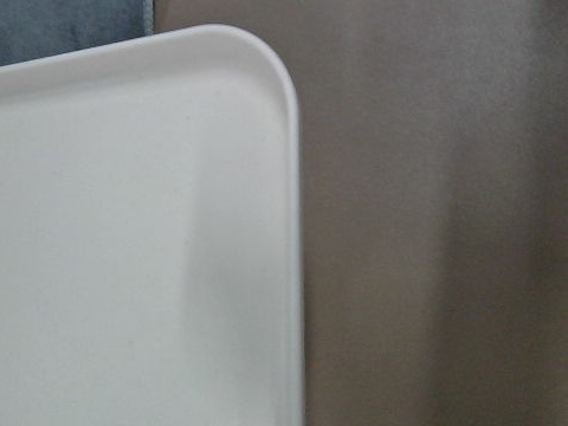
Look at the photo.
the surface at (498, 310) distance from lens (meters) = 0.270
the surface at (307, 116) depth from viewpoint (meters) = 0.305
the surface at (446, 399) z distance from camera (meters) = 0.271
